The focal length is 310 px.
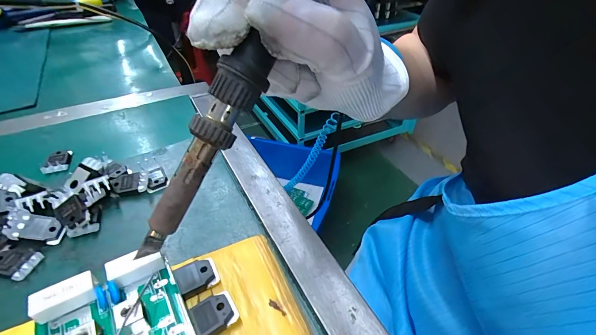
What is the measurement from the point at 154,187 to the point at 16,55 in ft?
1.223

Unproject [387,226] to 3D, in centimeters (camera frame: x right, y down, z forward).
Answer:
(10.3, 6.8, 35.7)

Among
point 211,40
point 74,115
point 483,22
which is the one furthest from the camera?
point 74,115

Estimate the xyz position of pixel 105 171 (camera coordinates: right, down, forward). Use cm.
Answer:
(-14.1, 0.3, 22.7)

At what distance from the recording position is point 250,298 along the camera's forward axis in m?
0.144

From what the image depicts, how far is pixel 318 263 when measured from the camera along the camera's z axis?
17.0 centimetres

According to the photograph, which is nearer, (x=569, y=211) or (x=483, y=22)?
(x=569, y=211)

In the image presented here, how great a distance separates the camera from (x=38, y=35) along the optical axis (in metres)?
0.468

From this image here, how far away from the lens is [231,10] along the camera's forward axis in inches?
4.54

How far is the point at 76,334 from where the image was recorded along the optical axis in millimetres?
115

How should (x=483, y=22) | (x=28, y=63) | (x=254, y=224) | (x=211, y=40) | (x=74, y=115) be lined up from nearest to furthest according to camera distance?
(x=211, y=40) → (x=254, y=224) → (x=483, y=22) → (x=74, y=115) → (x=28, y=63)

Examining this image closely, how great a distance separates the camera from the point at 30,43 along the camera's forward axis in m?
0.452

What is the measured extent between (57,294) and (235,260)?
2.92 inches

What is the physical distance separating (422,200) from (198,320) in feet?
0.935

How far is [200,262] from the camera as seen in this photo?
0.500 ft

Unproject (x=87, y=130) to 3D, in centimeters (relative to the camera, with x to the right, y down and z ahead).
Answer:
(-18.3, -3.2, 26.9)

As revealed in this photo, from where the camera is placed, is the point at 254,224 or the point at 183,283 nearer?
the point at 183,283

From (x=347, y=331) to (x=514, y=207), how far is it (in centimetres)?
10.1

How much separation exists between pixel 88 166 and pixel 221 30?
0.171m

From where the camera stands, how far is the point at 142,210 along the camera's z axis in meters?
0.210

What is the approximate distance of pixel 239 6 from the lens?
0.378 feet

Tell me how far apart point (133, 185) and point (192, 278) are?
101mm

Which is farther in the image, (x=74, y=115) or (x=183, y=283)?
(x=74, y=115)
